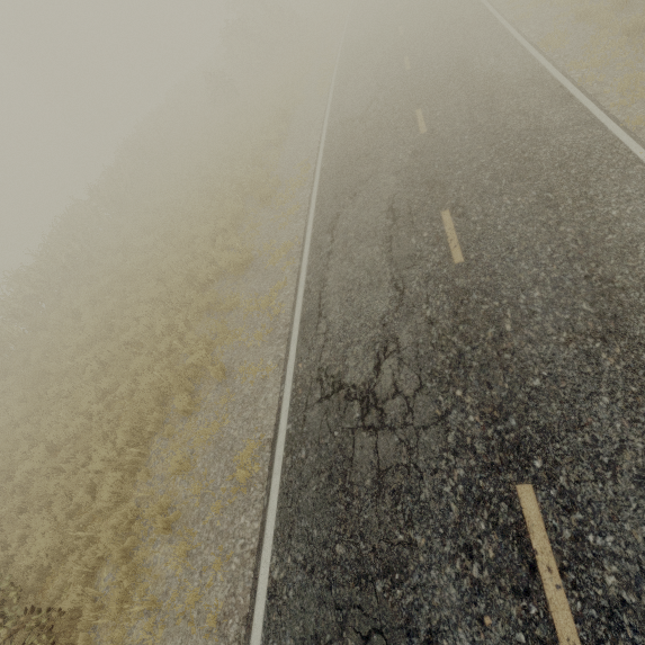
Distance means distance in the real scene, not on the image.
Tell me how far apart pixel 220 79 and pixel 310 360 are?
25.9m

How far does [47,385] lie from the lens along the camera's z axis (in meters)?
11.5

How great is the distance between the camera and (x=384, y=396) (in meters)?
5.91

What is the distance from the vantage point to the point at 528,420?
4.72 meters

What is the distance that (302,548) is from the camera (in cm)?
508

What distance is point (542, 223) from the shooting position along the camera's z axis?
21.9 feet

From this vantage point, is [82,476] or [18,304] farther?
[18,304]

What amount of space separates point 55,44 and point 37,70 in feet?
18.9

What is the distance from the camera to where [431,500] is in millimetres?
4656

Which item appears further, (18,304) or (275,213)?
(18,304)

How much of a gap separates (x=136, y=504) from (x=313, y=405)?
4.18 meters

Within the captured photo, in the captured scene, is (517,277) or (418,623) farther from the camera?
(517,277)

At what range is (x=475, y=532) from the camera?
13.9ft

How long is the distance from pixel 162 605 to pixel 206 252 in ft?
32.8

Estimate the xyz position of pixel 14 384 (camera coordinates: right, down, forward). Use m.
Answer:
(-10.68, 2.15, 12.64)

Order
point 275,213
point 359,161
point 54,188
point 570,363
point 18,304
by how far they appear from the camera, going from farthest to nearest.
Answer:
point 54,188 > point 18,304 > point 275,213 > point 359,161 > point 570,363

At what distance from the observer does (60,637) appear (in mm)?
6278

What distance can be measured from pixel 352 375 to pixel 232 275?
20.2 ft

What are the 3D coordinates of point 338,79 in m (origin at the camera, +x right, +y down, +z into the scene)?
(0.80, -12.15, 18.05)

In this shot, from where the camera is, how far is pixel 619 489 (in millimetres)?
3904

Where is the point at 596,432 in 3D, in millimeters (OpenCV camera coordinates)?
(3320, 1337, 4312)

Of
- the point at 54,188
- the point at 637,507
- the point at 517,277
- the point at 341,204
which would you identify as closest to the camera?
the point at 637,507
